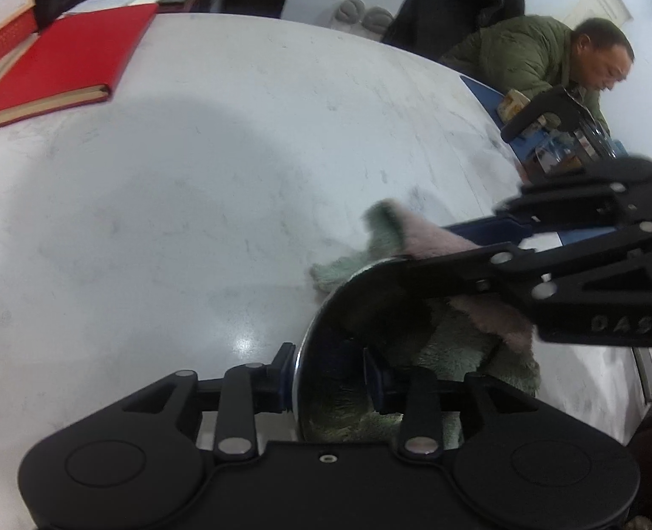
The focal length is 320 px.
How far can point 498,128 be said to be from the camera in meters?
0.418

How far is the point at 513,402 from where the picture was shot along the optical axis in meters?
0.071

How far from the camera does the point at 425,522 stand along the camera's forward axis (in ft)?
0.120

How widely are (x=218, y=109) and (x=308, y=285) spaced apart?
177 mm

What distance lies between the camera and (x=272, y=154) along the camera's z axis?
9.20 inches

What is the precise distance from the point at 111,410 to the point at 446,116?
43.6cm

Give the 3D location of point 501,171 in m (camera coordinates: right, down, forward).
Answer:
(0.224, -0.123, 0.349)

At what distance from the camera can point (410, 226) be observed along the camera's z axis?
134 mm

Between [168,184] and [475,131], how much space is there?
0.385 meters

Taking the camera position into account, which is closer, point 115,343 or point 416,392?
point 416,392

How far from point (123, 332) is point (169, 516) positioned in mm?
139

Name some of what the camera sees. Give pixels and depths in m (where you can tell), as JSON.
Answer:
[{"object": "green jacket", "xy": [533, 60], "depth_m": 0.500}, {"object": "white marble table", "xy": [173, 191], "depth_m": 0.193}, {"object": "glass kettle", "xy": [576, 144]}, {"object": "shiny steel bowl", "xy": [342, 327], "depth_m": 0.144}]

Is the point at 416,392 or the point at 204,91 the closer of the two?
the point at 416,392

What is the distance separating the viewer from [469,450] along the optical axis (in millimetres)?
53

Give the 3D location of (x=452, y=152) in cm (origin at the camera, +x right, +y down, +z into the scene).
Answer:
(14.1, -12.8, 32.2)

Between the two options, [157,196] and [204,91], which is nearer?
[157,196]

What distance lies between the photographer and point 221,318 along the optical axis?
168 mm

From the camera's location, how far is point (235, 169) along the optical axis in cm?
21.7
